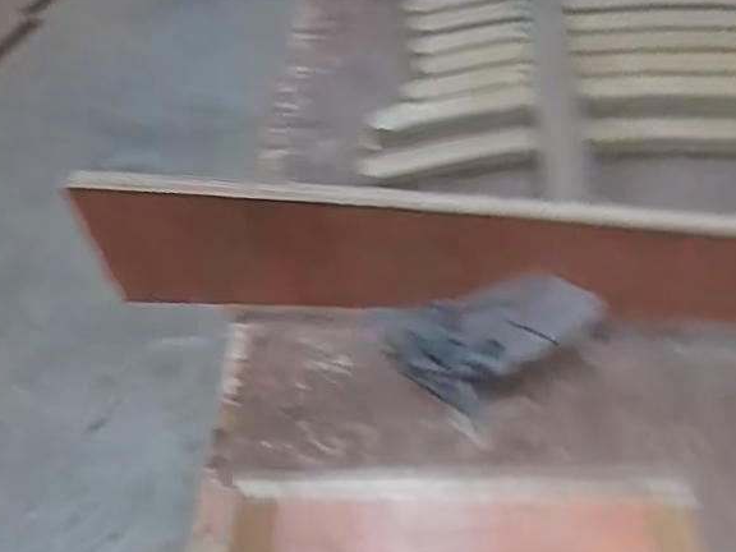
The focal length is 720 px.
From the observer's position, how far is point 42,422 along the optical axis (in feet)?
4.90

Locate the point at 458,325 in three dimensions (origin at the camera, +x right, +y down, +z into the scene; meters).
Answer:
(0.081, 0.044, 0.652)

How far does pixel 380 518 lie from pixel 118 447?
127.5cm

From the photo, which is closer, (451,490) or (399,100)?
(451,490)

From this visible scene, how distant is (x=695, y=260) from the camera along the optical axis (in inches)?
23.65

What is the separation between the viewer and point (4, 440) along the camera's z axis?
1.49 meters

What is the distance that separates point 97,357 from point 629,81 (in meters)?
1.19

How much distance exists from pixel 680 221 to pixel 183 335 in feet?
3.77

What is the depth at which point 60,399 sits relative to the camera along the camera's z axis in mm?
1502

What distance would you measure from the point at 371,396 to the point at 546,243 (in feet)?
0.72

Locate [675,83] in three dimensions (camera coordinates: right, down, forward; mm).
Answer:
(358, -224, 843)

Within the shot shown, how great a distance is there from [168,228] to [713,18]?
737 millimetres

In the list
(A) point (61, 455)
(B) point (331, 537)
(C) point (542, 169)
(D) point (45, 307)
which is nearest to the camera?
(B) point (331, 537)

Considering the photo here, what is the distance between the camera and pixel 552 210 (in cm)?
56.5

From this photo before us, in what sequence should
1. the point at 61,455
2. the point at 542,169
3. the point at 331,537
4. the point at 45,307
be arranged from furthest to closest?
the point at 45,307
the point at 61,455
the point at 542,169
the point at 331,537

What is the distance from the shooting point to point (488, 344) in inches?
25.42

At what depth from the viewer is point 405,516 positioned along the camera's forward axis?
0.30 m

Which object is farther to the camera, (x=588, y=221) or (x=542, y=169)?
(x=542, y=169)

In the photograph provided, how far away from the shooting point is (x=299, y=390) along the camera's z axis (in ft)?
2.25

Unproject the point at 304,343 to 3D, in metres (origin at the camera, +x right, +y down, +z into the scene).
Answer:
(-0.063, 0.066, 0.712)

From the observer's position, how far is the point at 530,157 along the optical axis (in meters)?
0.83

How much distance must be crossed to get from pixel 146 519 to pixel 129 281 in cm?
83.7

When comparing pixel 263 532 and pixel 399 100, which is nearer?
pixel 263 532
